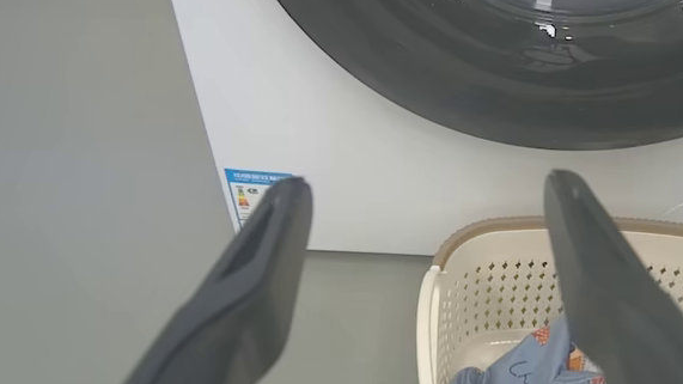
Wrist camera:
From the viewpoint of this photo, the spot at [548, 81] is 0.405 metres away.
As far as I can tell, the spot at [512, 174] is 0.513 metres from the camera.
Seen from the camera, of the spot at [590, 121] and the spot at [122, 115] the further one is the spot at [122, 115].
Measured from the camera, the spot at [58, 150] is 0.791 metres away.
The 3D distance between the spot at [122, 115] and the spot at [512, 174] comes to 0.549 metres.
With the spot at [507, 4] set to zero depth, the spot at [342, 244] sits at 0.211 metres.
